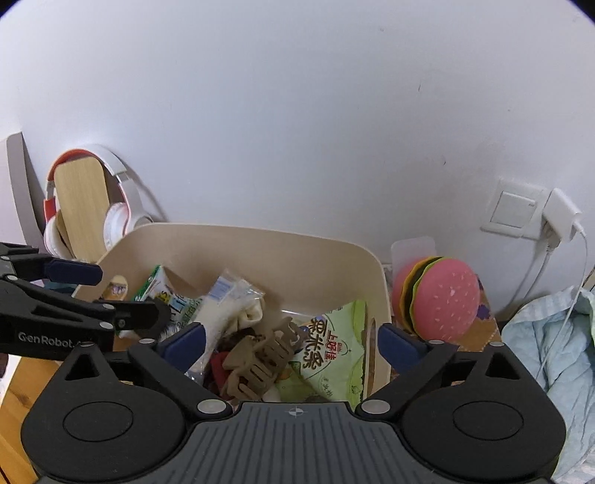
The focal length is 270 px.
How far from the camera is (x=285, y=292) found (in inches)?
13.23

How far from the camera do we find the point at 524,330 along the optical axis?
32.9 cm

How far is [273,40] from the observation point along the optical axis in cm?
22.3

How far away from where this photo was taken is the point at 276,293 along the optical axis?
1.120 ft

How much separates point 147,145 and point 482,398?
1.336 ft

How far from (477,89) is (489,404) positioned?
0.325 m

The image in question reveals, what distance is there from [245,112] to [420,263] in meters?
0.255

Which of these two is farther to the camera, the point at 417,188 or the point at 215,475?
the point at 417,188

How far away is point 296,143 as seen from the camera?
0.990 ft

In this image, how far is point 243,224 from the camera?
388 millimetres

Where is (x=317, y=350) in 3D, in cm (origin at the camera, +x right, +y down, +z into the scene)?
(2.5, 8.2, 24.0)

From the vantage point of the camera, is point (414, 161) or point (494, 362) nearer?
point (494, 362)

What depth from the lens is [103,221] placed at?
0.358 m

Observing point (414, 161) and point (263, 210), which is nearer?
point (414, 161)

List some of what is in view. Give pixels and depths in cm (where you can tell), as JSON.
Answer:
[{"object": "green snack bag", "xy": [327, 352], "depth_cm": 24.0}, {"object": "pink burger toy", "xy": [439, 298], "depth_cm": 24.0}, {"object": "light blue cloth", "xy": [555, 355]}]

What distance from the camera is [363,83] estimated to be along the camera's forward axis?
0.801 ft

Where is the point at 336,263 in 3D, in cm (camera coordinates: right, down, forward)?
(4.7, 0.5, 28.5)

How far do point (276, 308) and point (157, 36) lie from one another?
0.378 metres
